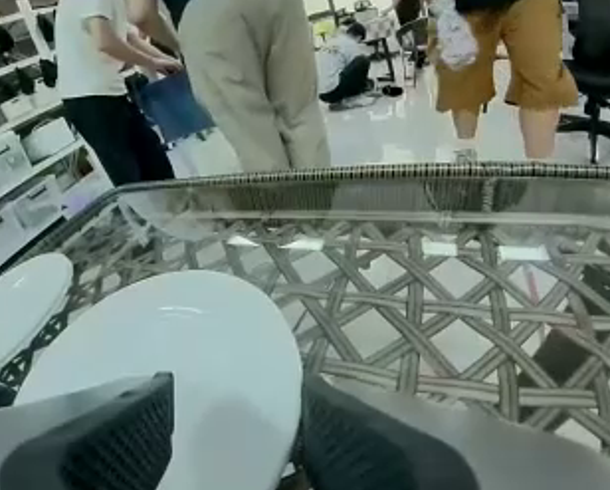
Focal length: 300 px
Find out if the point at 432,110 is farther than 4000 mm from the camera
Nope.
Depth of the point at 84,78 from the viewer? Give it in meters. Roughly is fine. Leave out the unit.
0.87
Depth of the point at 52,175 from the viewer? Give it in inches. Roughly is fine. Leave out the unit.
71
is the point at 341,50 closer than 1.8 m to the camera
Nope.
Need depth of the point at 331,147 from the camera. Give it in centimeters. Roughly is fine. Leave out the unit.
207
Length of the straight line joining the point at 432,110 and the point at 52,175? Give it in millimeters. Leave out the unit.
3117
